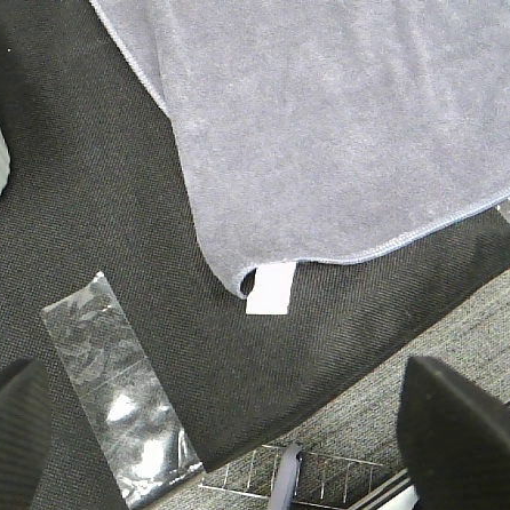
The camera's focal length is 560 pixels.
(1) how much further does the gripper need to advance to be level with the small white tag at (269, 296)
In centimeters, please. Round it.
Solution: approximately 21 cm
(2) Is the small white tag at (269, 296) left or right of the robot hand?
Solution: right
